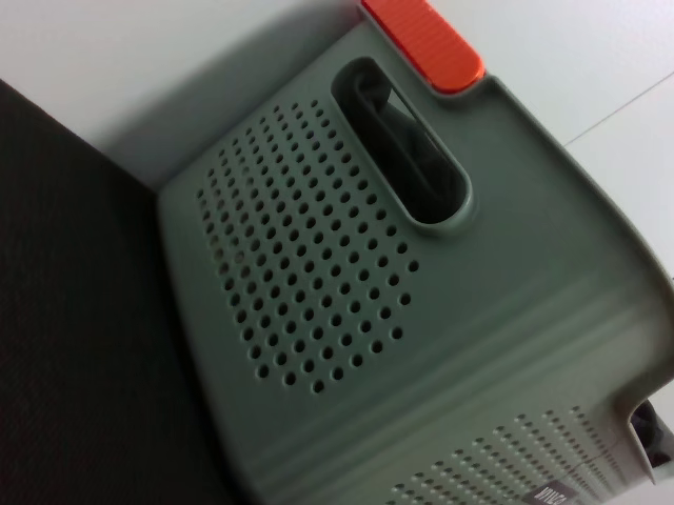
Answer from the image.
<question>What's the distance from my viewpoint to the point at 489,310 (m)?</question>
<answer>0.248 m</answer>
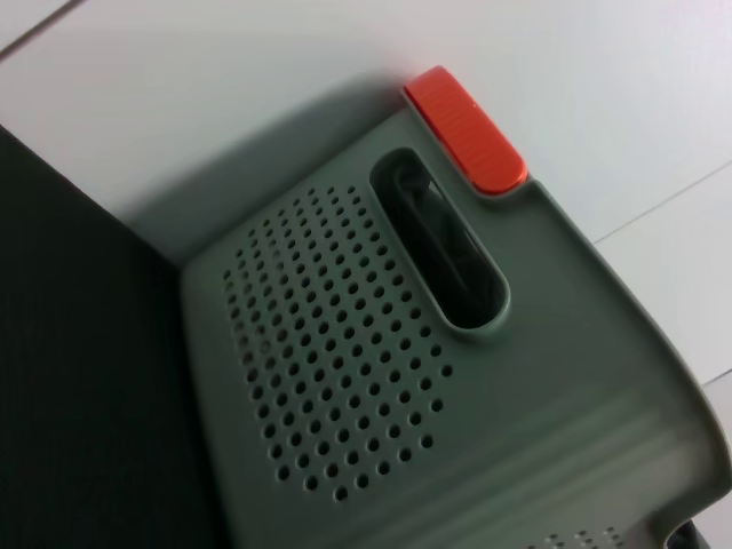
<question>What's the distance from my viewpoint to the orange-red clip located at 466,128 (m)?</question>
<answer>0.322 m</answer>
